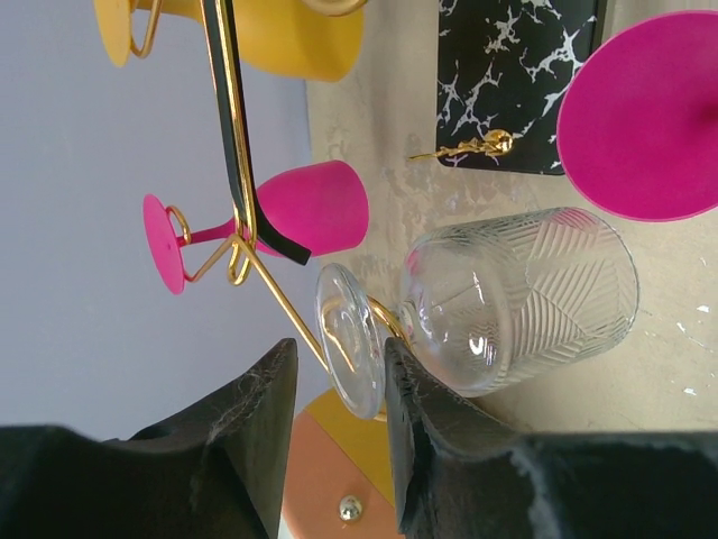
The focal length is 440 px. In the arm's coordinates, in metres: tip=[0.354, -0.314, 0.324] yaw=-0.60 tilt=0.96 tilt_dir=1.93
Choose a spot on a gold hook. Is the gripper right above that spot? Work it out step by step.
Gold hook: at (497, 143)
Going straight down, the gripper lands at: (373, 333)
Offset right in the image: about -0.121 m (as if seen from straight overhead; perspective puts the point's pixel right of the landing spot)
Offset up in the image: about 0.054 m
Image right, in the arm's axes = (cos(yaw), sin(yaw)) = (cos(-0.60), sin(-0.60)) = (0.825, -0.565)
Image up, in the arm's axes = (-sin(yaw), cos(yaw)) = (0.565, 0.825)
Move = offset right * image right + offset up * image up = -0.121 * (0.825, -0.565) + 0.054 * (0.565, 0.825) = (-0.069, 0.113) m
Goal = tip + move = (0.354, -0.314) + (-0.069, 0.113) = (0.285, -0.201) m
Distance to move = sqrt((-0.069)^2 + 0.113^2) = 0.132 m
Lined up (within 0.02 m)? 0.132 >= 0.02, so no
